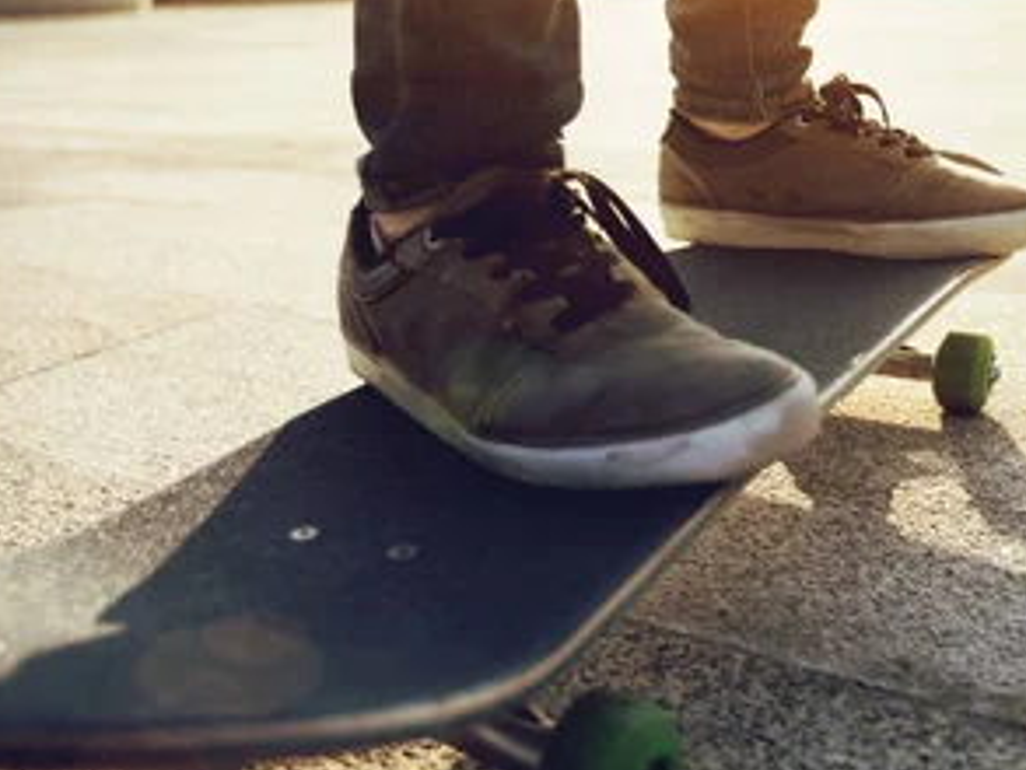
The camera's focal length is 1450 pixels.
Is the sneaker seen at (x=562, y=341) nearer to the camera than the skateboard seen at (x=309, y=596), or the other way round?
Answer: skateboard
Calculate the distance from the shoe sole seen at (x=621, y=456) to the sneaker seen at (x=562, y=341). Give it in cm. Digits only.
Answer: 8.0
